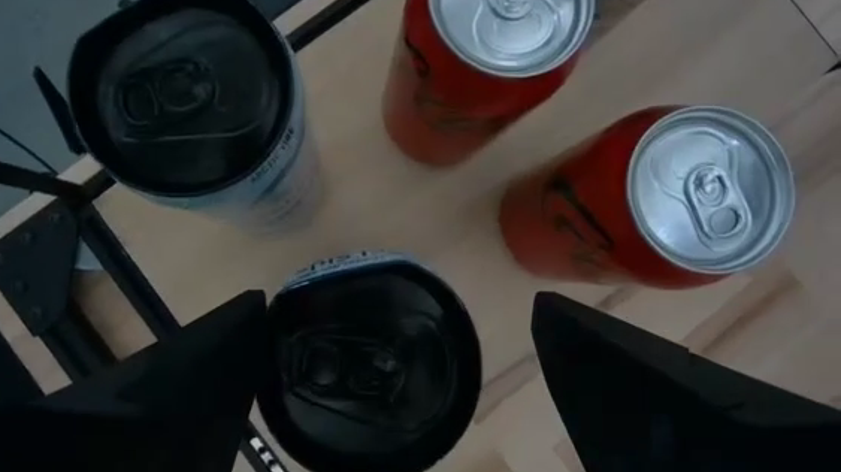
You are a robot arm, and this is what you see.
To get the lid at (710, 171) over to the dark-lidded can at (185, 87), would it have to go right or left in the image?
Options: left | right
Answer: left
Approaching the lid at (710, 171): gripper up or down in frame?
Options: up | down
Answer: up
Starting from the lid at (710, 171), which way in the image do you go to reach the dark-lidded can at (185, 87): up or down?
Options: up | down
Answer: up
